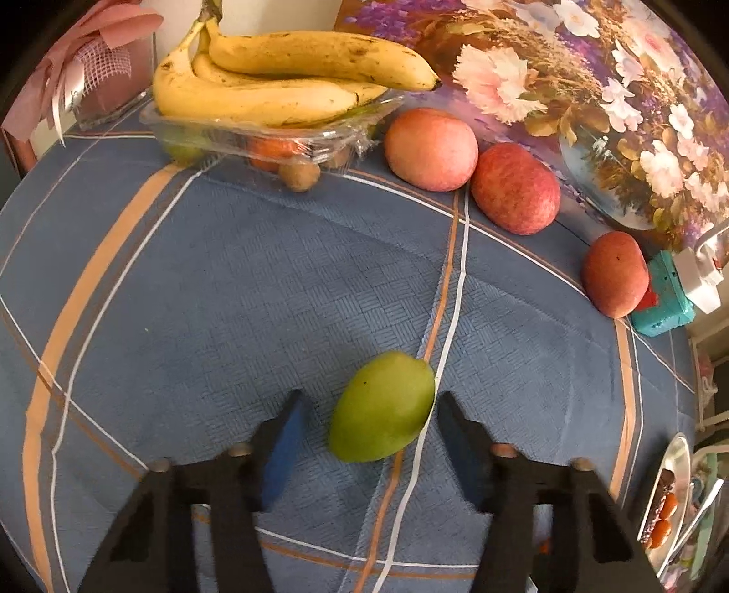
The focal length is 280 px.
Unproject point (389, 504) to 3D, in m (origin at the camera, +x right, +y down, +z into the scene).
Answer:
(0.010, 0.085, 0.109)

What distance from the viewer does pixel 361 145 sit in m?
0.149

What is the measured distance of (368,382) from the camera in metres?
0.102

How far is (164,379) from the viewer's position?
10.7 cm

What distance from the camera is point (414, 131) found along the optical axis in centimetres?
15.3

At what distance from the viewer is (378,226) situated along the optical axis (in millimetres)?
164

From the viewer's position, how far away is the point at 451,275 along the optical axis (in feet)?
0.528

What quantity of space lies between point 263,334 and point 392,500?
0.099 m

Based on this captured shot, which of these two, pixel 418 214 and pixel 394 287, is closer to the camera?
pixel 394 287

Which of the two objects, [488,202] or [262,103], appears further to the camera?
[488,202]

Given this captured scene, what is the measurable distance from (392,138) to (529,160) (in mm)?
102

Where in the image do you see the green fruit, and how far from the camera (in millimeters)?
(381, 407), 97 millimeters

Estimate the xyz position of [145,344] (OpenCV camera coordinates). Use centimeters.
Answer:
(-11.4, 1.2, 10.9)

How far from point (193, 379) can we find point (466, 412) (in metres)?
0.136

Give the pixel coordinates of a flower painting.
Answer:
(569, 91)

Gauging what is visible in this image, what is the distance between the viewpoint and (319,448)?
0.372 feet

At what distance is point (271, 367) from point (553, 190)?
8.68 inches

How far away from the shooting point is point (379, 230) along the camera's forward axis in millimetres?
163

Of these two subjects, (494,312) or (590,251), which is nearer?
(494,312)
